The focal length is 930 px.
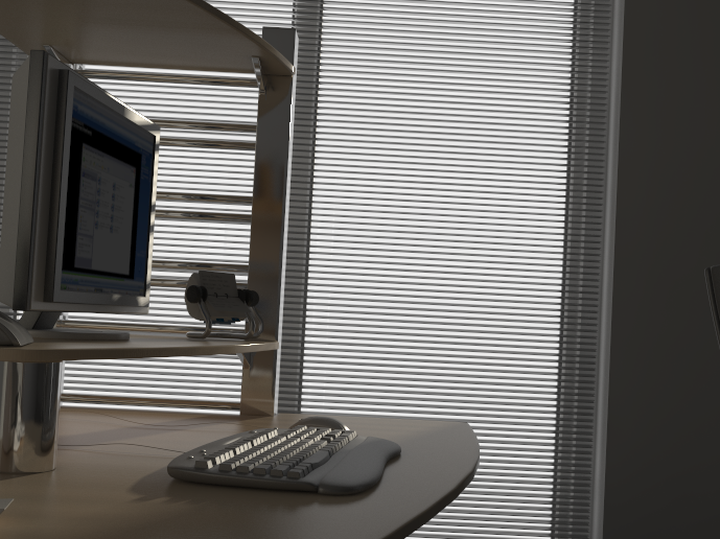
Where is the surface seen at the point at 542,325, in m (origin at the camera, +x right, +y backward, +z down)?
(0.60, -3.00, 0.18)

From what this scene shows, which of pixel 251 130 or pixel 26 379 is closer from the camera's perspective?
pixel 26 379

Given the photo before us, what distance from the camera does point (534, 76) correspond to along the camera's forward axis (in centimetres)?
295

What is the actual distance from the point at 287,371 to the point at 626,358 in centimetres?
106

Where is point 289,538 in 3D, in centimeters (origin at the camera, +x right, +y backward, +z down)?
(-7, -90, 26)

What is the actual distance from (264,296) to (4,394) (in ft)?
2.77

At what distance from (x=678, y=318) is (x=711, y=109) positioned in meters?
0.66

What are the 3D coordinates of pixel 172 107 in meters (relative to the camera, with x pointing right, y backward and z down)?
(-0.59, -2.97, -0.51)

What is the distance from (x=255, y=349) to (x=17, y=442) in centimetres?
63

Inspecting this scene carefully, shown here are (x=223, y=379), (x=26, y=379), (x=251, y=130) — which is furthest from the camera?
(x=223, y=379)

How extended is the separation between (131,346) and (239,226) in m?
1.69

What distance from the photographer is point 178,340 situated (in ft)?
5.67

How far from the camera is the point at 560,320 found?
3001 millimetres

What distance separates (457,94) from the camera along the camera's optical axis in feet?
10.0

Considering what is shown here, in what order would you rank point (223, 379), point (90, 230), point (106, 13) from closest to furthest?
point (90, 230)
point (106, 13)
point (223, 379)

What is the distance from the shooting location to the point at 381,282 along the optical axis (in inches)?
114

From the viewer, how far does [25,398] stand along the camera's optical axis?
1.17m

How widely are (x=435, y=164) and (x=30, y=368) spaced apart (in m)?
1.91

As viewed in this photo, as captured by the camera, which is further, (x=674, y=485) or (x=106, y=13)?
(x=674, y=485)

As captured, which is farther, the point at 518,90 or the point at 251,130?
the point at 518,90

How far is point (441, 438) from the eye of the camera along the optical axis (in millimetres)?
1722

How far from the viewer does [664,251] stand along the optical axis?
282 centimetres

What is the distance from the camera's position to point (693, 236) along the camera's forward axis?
282 centimetres
